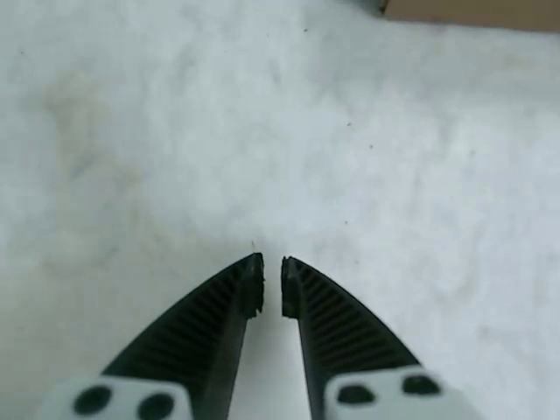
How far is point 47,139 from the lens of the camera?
164mm

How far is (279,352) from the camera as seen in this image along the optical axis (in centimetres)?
15.6

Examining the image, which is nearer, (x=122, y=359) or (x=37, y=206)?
(x=122, y=359)

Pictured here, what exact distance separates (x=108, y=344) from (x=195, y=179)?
0.072 metres

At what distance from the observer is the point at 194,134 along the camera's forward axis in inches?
6.45

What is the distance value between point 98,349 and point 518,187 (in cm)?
18.0

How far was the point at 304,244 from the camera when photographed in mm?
160

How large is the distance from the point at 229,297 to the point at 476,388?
111 millimetres

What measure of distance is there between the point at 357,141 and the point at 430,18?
0.201 feet

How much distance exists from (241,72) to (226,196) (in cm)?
5.3

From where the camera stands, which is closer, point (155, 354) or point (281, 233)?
point (155, 354)

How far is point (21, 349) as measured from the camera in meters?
0.156

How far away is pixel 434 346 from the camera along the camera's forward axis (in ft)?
0.515

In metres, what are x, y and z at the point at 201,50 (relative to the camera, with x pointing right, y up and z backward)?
(-0.031, 0.065, -0.168)

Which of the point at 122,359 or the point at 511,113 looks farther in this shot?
the point at 511,113

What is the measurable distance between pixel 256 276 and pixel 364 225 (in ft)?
0.191

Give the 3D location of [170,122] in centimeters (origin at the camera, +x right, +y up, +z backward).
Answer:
(-4.4, 3.4, -16.4)

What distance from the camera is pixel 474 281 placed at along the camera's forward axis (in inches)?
6.27

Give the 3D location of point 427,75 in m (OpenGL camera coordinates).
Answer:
(0.064, 0.054, -0.168)

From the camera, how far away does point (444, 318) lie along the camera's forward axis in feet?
0.517

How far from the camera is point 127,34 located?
168 mm
